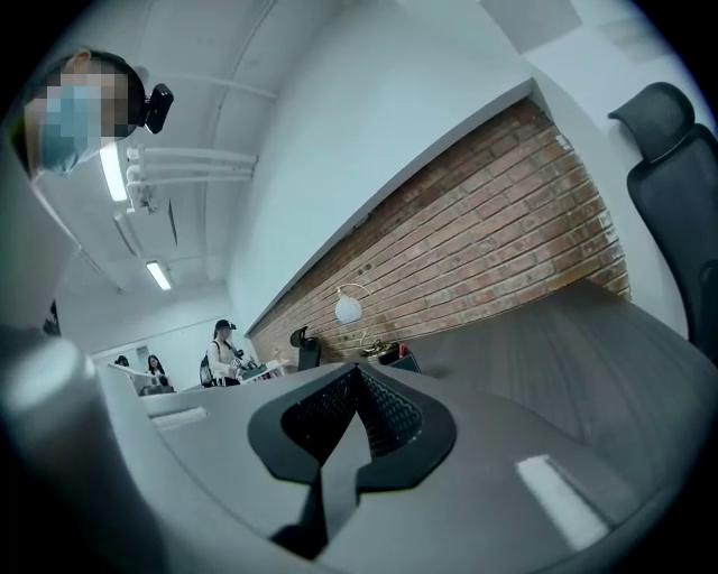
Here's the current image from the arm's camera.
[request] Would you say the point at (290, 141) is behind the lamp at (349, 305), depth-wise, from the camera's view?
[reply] yes
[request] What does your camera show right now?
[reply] A dark gripper is held over a grey desktop in a white room with a strip of exposed brick, a black mesh-style chair to the right, a masked person at the upper left and other people farther back.
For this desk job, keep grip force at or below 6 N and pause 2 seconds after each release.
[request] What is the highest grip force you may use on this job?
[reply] The highest grip force allowed is 6 N.
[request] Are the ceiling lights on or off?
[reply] They are on.
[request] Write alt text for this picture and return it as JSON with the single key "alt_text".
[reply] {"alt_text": "Fisheye view from a gripper over a grey desk, with a brick wall section, a black office chair and people in the background"}
